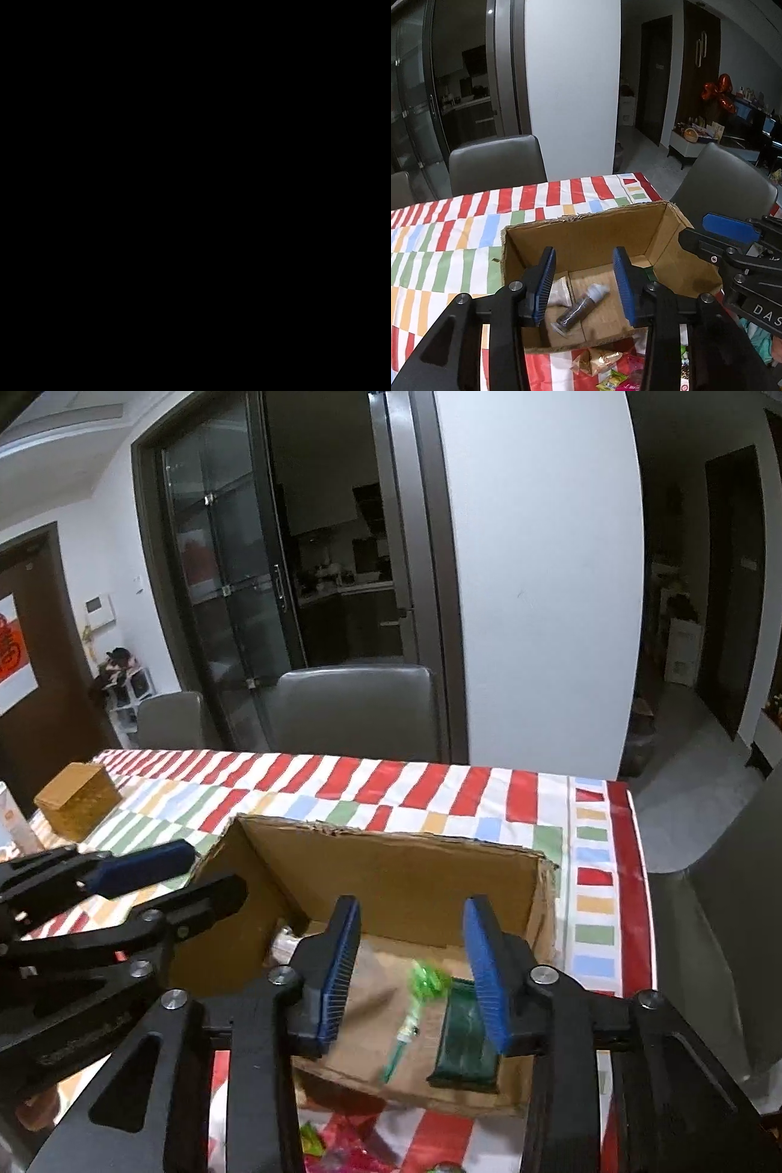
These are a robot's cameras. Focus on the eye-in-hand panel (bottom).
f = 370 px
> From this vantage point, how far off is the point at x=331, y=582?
11.0 ft.
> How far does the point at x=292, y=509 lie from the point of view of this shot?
9.5 ft.
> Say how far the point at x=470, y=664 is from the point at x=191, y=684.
5.1 ft.
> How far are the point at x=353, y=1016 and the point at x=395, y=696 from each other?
1.8 ft.
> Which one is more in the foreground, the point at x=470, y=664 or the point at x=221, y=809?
The point at x=221, y=809.
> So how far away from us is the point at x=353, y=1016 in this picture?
0.9 ft.
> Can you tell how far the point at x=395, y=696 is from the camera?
2.2 ft.
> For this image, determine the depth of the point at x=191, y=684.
6.1 ft.
